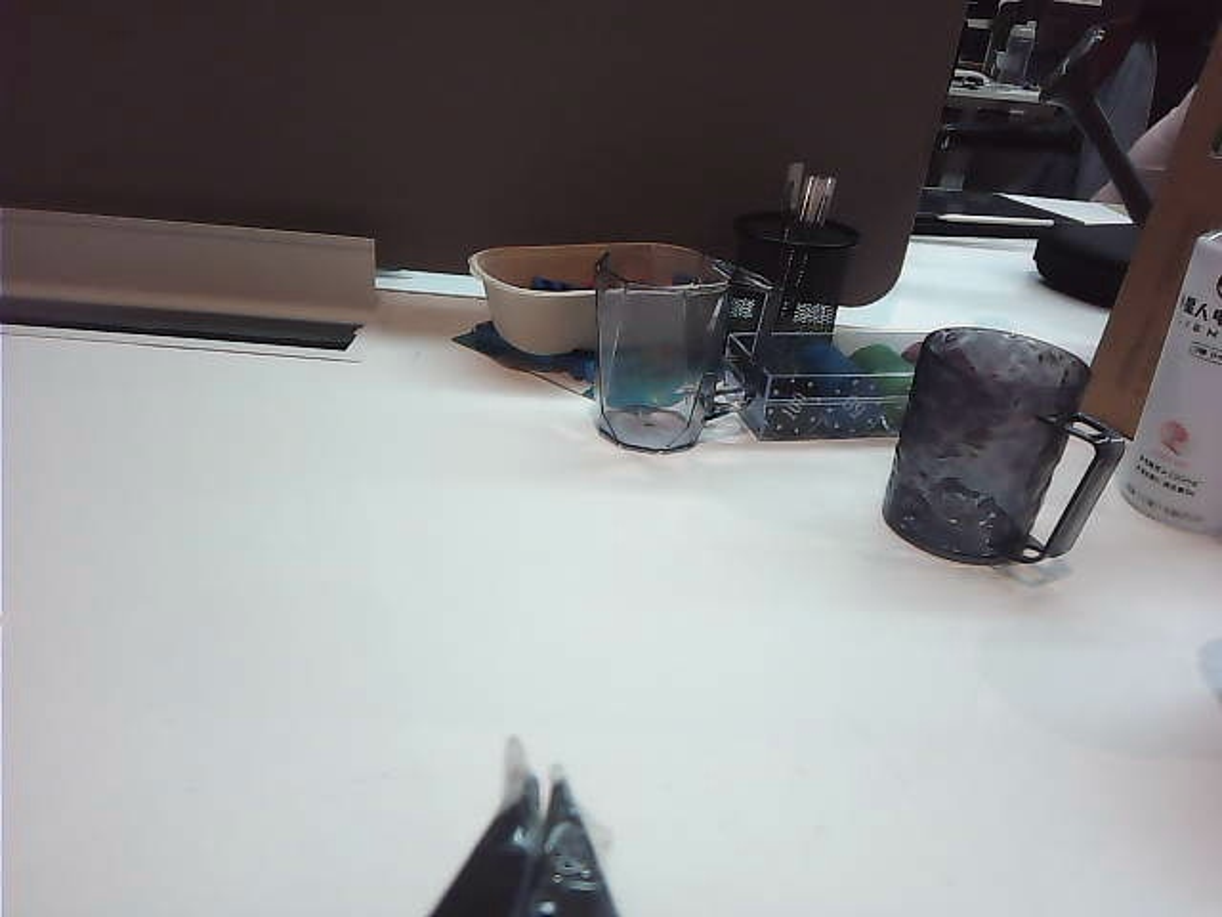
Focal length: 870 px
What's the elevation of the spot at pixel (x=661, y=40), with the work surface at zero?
Around 20.3 cm.
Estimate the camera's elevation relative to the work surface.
Around 23.7 cm.
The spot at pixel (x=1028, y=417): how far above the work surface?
Around 8.0 cm.
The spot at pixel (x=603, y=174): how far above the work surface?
Around 10.9 cm.
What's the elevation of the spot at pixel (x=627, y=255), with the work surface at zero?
Around 5.8 cm.
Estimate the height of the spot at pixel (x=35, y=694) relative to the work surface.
Around 0.0 cm.
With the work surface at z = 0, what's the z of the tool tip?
Around 15.8 cm.
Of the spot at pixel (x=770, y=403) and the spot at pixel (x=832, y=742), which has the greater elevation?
The spot at pixel (x=770, y=403).
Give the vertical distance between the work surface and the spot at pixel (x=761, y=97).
Around 17.2 cm.
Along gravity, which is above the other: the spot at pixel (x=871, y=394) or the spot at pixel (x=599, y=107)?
The spot at pixel (x=599, y=107).
